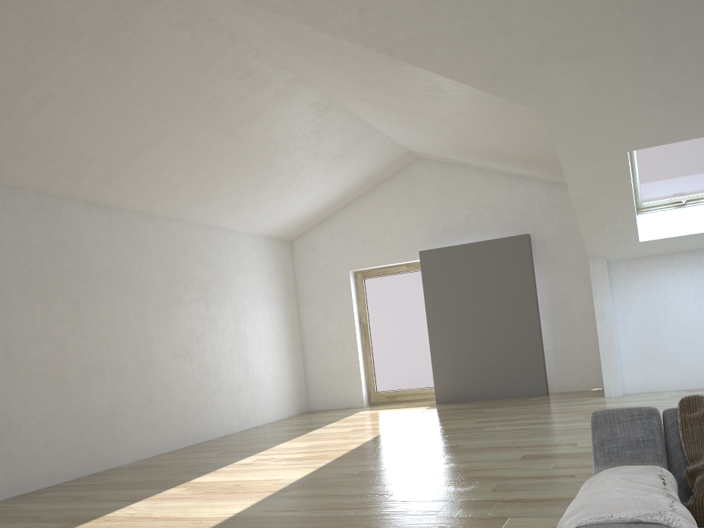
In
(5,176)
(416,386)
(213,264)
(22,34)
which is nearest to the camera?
(22,34)

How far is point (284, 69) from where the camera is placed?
6635mm

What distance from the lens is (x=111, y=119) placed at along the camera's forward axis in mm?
6187

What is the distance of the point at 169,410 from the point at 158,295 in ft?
4.40

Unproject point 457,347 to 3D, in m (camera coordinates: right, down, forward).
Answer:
(1.51, 1.20, 9.39)

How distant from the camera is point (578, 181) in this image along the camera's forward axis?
21.7 ft

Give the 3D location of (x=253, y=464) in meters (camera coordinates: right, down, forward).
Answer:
(-0.90, 1.83, 6.00)

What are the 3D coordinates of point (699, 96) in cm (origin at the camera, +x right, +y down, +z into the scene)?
(287, -138, 543)

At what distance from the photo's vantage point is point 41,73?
533 centimetres

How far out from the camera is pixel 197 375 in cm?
833

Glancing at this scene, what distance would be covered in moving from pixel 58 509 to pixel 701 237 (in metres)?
7.02

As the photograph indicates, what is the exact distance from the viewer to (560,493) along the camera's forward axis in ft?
11.9

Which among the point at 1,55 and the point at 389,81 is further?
the point at 389,81

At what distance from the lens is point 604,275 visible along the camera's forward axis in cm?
796

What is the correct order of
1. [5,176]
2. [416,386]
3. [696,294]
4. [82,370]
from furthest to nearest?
[416,386], [696,294], [82,370], [5,176]

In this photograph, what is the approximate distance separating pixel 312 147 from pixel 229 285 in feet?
7.53

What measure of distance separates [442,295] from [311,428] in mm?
2750

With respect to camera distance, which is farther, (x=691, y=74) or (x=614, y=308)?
(x=614, y=308)

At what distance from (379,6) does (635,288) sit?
4965 mm

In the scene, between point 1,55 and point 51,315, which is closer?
point 1,55

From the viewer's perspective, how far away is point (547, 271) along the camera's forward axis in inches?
364

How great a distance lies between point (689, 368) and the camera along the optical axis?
25.0ft

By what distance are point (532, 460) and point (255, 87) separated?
4348mm
